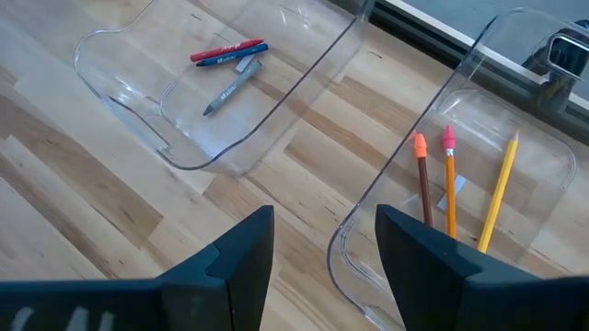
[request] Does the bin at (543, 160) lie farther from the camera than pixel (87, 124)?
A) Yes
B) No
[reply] B) No
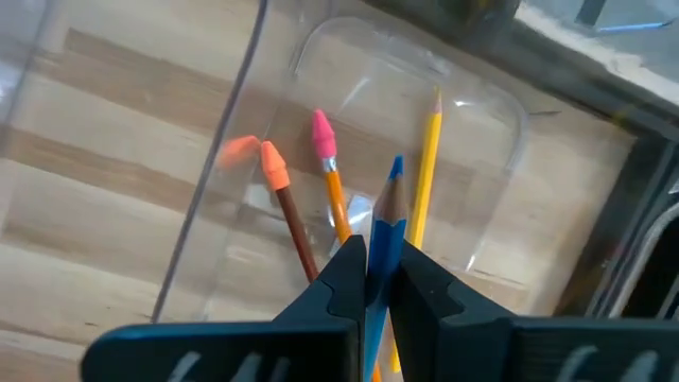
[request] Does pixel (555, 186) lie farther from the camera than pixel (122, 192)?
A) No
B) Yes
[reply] B) Yes
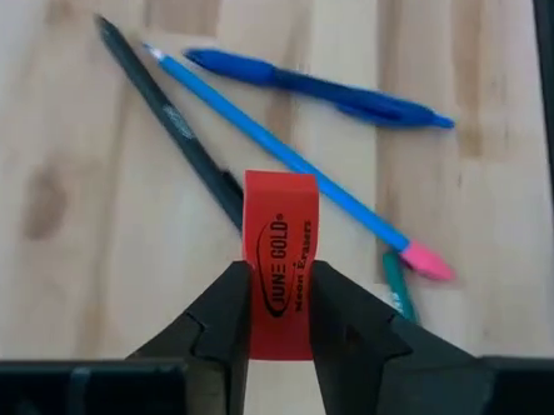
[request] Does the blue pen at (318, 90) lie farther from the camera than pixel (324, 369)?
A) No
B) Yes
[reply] B) Yes
